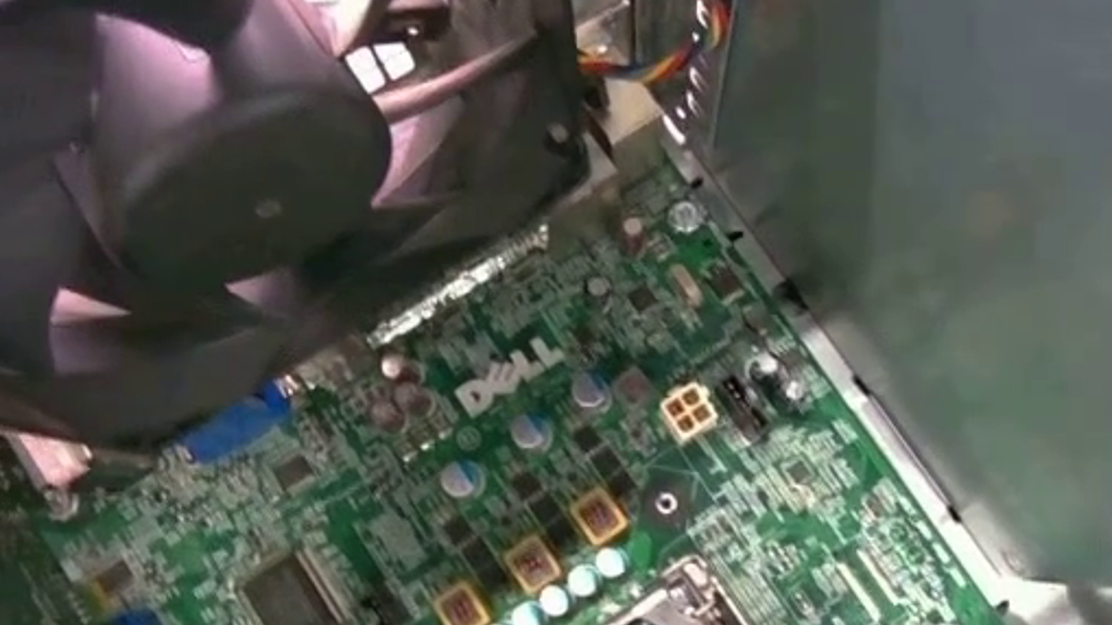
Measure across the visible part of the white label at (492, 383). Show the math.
Physical size ≈ 2.4 cm
Opposite edges: (462, 403), (549, 348)
Size in the image = √((549 − 462)² + (403 − 348)²) = 103 px
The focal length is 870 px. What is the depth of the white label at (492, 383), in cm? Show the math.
Distance from the camera = focal length × physical size ÷ size in the image = 870 × 2.4 ÷ 103 = 20.3 cm
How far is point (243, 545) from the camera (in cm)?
19.8
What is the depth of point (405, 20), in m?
0.138
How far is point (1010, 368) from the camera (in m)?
0.150
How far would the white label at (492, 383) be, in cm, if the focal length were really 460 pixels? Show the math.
Distance from the camera = focal length × physical size ÷ size in the image = 460 × 2.4 ÷ 103 = 10.7 cm
